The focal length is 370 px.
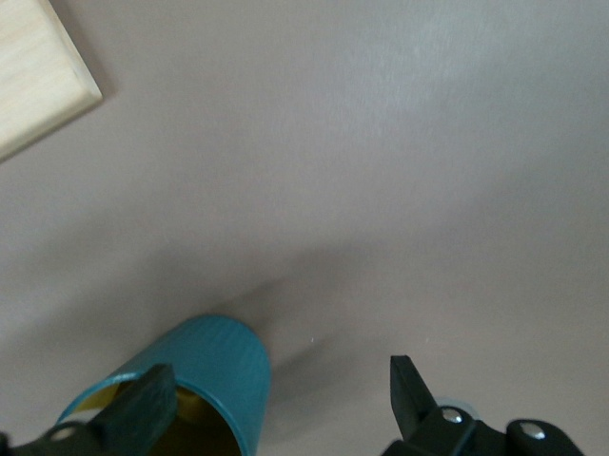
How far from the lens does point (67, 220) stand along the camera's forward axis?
0.226 meters

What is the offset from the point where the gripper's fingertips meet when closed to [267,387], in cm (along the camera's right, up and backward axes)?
(-1.2, -3.4, -5.4)

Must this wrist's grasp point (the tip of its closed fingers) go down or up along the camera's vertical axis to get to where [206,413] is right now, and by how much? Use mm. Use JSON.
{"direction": "down", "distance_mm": 56}

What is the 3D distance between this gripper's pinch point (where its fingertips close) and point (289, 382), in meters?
0.083

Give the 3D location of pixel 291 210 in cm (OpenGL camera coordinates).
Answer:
(-0.9, 1.2, -22.2)

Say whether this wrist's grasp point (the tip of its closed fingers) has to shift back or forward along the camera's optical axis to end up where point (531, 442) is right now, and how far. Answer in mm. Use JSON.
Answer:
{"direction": "back", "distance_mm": 73}

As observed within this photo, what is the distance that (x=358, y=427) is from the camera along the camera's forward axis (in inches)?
9.49

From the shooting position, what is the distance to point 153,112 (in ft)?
0.709

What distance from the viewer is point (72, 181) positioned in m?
0.222

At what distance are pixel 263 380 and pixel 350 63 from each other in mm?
189

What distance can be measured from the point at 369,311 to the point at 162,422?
5.28 inches

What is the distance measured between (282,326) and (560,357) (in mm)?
178

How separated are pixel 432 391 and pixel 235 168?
0.620 ft

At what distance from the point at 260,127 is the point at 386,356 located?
0.532 ft

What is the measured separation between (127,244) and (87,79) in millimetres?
96

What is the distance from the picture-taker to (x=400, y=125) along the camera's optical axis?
0.214 metres

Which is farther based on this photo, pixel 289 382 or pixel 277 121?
pixel 289 382

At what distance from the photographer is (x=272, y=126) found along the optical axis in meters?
0.216

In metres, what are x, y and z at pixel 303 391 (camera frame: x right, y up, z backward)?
(-0.003, -0.105, -0.238)

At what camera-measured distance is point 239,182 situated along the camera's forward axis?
22.1 centimetres

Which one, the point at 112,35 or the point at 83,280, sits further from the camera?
the point at 83,280

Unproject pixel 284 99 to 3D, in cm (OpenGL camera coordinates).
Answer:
(-1.3, 7.6, -21.4)

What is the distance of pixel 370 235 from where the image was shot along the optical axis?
0.224 meters

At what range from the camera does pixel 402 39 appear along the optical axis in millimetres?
208
